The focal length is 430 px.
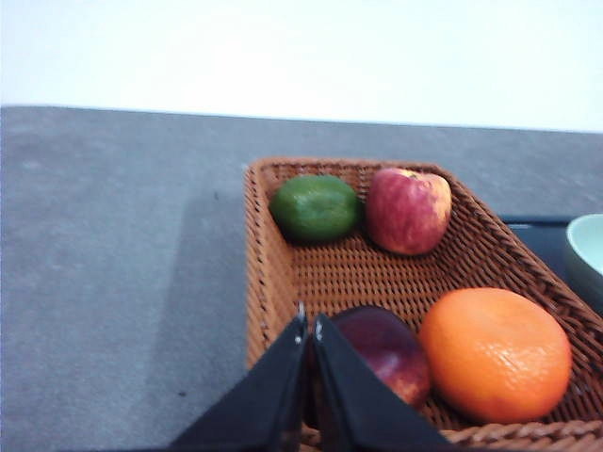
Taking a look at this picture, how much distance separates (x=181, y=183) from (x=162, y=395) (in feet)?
0.916

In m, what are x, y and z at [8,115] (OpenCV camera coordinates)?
(-0.436, -0.157, 0.612)

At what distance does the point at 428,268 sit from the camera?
36.2 cm

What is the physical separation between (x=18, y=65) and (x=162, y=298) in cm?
53.2

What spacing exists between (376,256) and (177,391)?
0.632 feet

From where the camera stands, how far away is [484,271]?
0.322m

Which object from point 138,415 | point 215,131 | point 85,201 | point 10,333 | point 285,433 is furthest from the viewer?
point 215,131

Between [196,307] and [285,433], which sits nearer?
[285,433]

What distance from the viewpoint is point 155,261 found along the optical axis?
1.161 feet

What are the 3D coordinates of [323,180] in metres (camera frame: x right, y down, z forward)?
(0.008, -0.038, 0.363)

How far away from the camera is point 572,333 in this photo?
248 millimetres

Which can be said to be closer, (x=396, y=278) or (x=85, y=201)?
(x=396, y=278)

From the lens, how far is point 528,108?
769 mm

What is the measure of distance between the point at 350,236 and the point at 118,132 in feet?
1.288

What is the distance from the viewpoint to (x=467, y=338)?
218 millimetres

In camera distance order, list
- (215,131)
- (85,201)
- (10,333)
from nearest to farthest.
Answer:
(10,333)
(85,201)
(215,131)

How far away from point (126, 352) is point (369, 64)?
58.0 centimetres

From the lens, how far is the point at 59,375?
0.828ft

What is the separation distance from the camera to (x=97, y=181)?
18.30 inches

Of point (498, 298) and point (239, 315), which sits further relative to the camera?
point (239, 315)

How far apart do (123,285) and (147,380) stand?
0.311 feet

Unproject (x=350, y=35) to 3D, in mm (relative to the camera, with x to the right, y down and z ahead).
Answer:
(56, -295, 666)

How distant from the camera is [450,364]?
21.8cm
